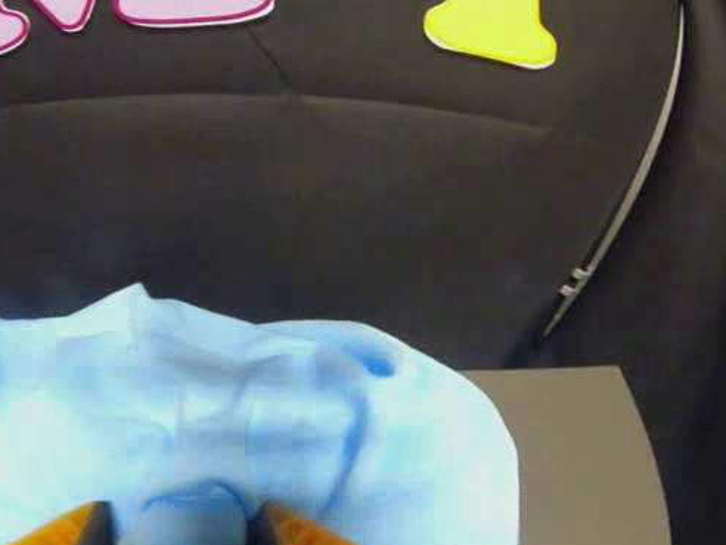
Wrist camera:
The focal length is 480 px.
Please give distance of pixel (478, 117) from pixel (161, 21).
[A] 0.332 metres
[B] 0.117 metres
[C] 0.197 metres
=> [A]
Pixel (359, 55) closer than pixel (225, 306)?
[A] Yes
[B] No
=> [A]
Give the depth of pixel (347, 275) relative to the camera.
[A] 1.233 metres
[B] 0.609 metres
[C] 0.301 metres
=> [B]
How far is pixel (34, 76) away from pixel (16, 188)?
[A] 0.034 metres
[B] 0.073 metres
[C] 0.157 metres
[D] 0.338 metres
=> [C]
